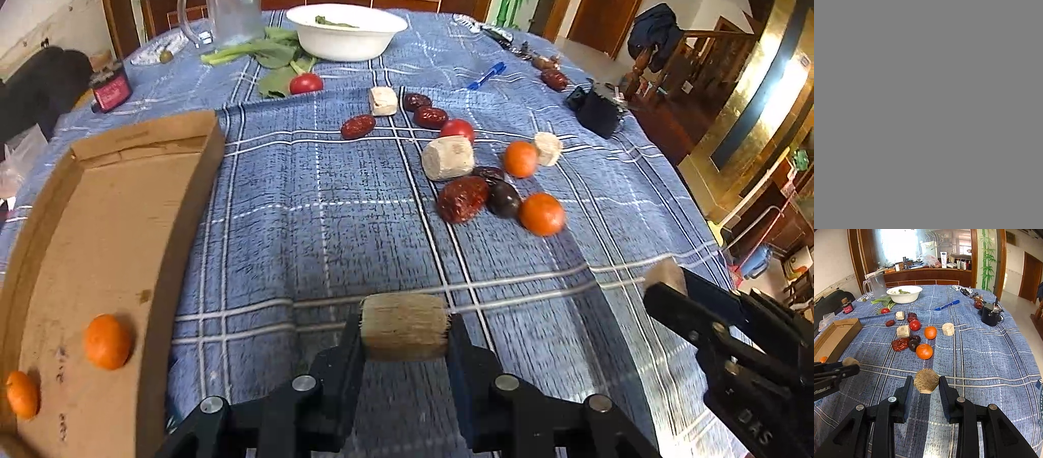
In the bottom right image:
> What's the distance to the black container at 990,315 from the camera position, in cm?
26.3 centimeters, roughly.
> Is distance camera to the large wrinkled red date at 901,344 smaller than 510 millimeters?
yes
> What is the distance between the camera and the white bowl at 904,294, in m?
That's 0.370 meters.
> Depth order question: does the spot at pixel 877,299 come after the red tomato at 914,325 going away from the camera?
yes
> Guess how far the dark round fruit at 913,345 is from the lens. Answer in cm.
I'd say 22.9 centimeters.
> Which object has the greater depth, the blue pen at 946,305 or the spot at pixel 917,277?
The spot at pixel 917,277 is further.
